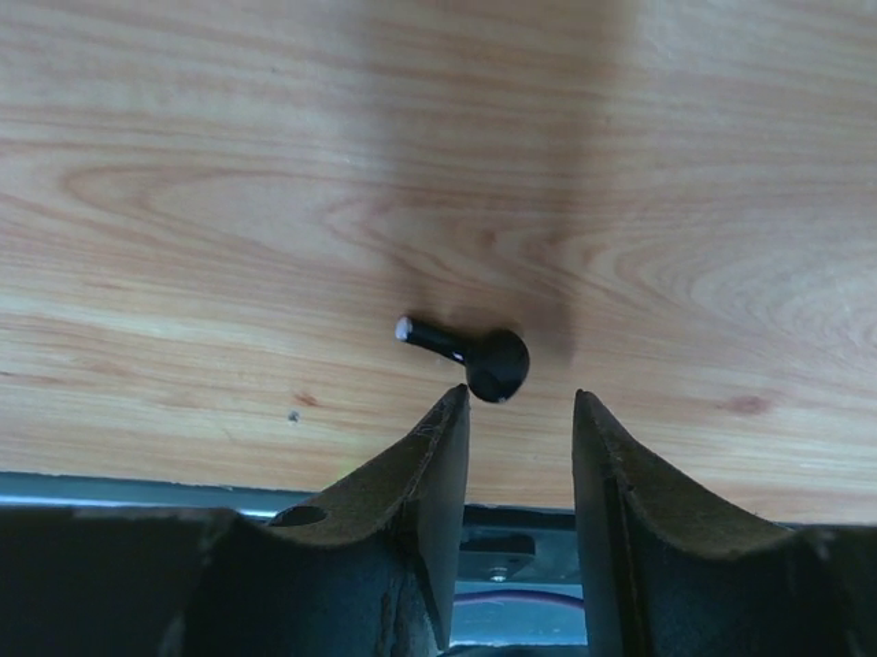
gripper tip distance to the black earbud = 0.6in
